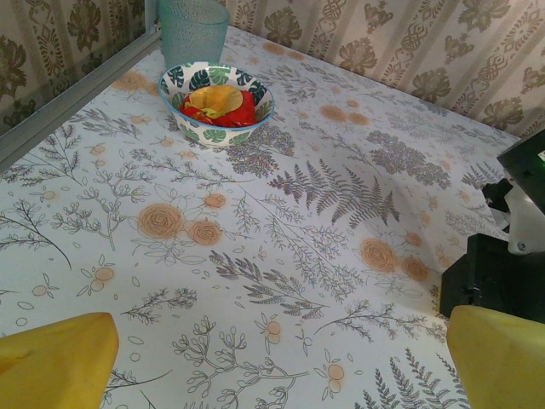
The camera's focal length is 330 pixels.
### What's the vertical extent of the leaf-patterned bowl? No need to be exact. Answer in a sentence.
I'd say 2 inches.

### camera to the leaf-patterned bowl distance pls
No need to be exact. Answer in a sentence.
I'd estimate 15 inches.

